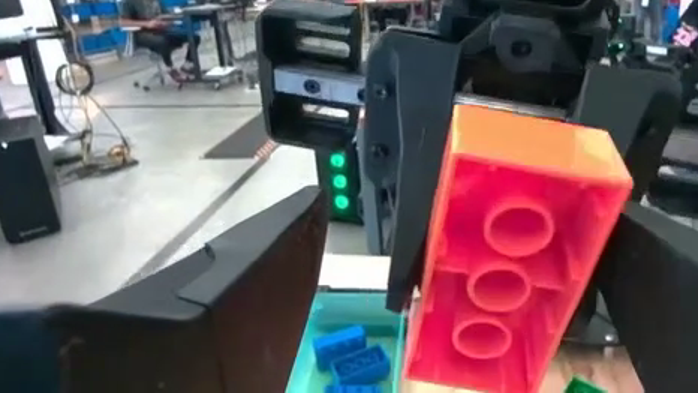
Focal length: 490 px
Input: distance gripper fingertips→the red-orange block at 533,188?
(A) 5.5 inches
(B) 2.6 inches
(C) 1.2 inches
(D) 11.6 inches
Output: C
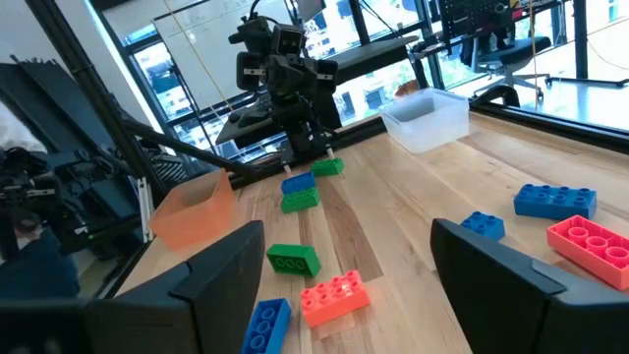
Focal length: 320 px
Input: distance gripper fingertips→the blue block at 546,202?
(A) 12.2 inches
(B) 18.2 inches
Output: A
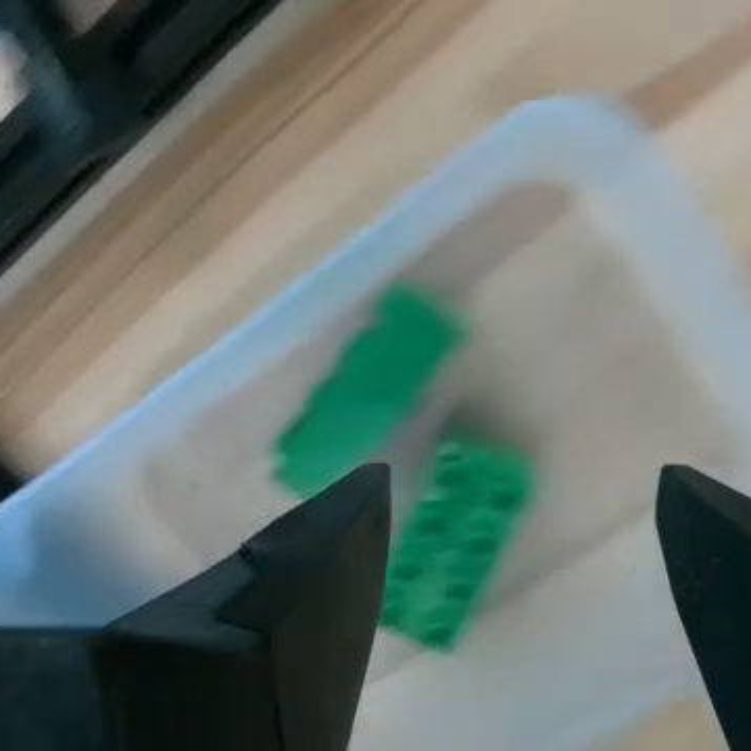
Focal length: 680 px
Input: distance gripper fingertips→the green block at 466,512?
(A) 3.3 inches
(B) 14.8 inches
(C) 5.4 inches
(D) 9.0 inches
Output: A
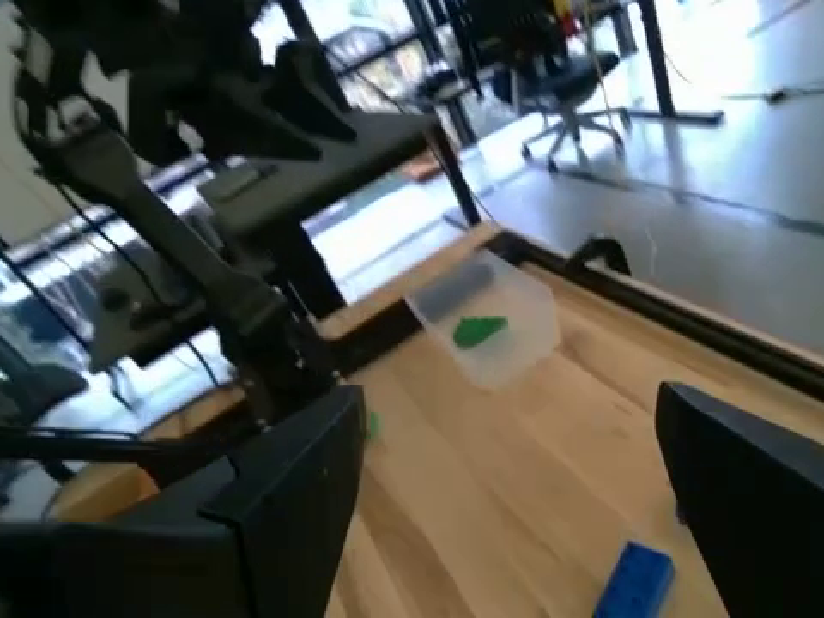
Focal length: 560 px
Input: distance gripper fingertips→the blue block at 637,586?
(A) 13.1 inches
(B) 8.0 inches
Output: A
